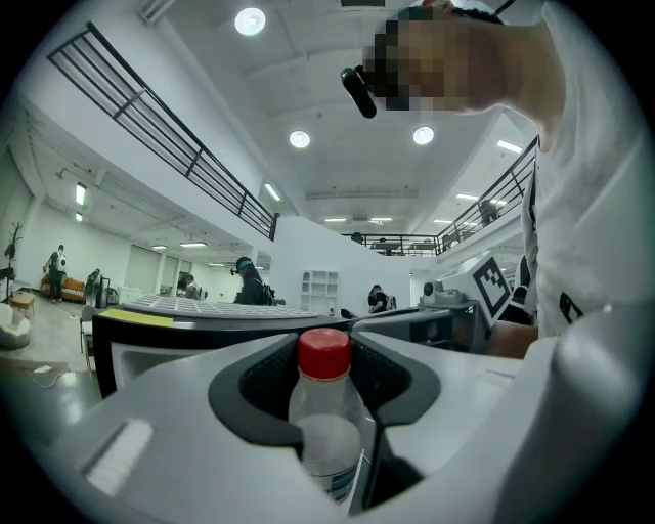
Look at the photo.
I want to know how far point (x=252, y=177) is from the camera.
=> 13.0 ft.
How far does point (x=388, y=236) sit from point (x=366, y=156)?
=> 11.0 ft.
Depth comparison between point (x=366, y=156) and point (x=388, y=236): which is farther?
=> Point (x=388, y=236).
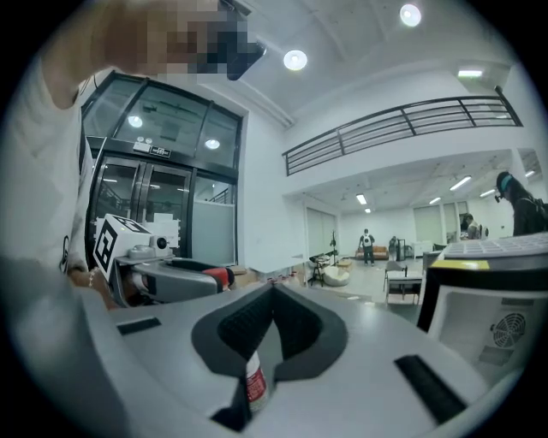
I want to know how far point (x=270, y=153) is from the camera.
=> 10.5 ft.
How far does point (x=361, y=139) sit from point (x=270, y=153)?
=> 7.3 ft.
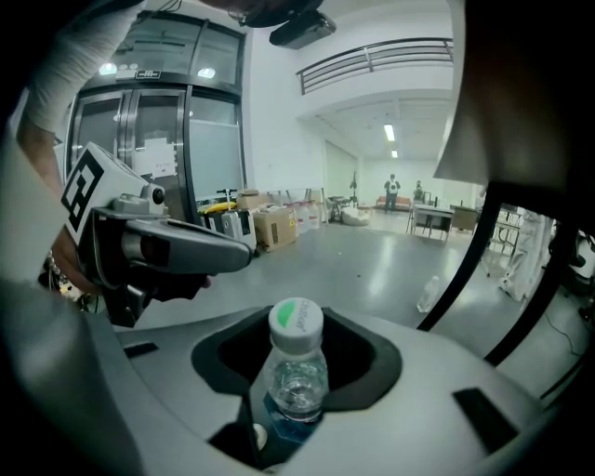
I want to know how far point (x=258, y=118) is from the camera.
=> 6.2 ft.
How far does the floor at (x=372, y=251) sit from point (x=257, y=269)?
=> 4.3 ft.
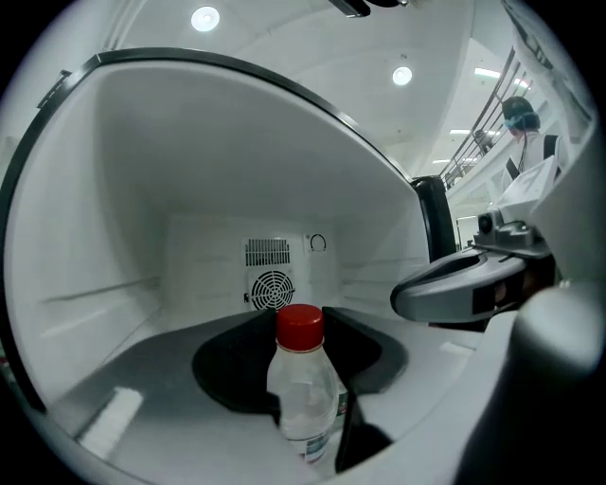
I want to know how far point (x=403, y=181) is from the camera.
=> 0.5 ft.
How far does point (x=254, y=189) sit from point (x=259, y=280)?
=> 0.5 ft.
